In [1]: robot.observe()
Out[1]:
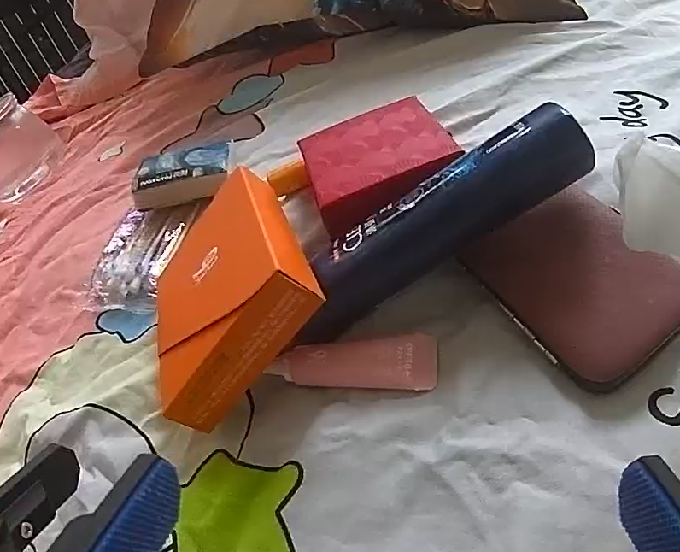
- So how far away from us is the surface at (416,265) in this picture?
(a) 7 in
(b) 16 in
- (a)
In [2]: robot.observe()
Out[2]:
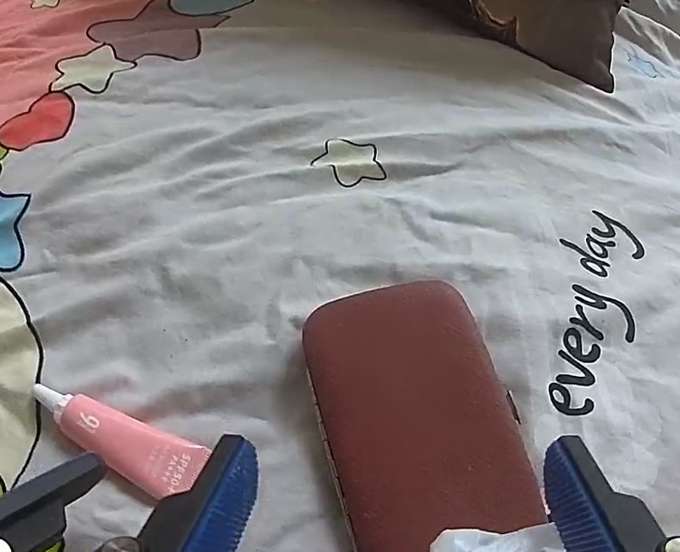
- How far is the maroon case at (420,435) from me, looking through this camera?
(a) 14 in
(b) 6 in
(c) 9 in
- (b)
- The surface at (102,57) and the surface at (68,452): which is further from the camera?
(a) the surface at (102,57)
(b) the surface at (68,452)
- (a)
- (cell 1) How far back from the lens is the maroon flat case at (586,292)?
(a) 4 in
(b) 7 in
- (b)
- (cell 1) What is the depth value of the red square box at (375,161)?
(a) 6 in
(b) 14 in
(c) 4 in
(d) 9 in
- (d)
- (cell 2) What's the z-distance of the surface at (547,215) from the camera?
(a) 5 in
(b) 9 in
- (b)
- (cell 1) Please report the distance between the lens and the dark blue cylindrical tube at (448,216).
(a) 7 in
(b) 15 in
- (a)
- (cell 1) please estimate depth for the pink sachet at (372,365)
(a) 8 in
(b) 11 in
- (a)
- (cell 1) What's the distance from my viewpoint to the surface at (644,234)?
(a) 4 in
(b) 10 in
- (a)
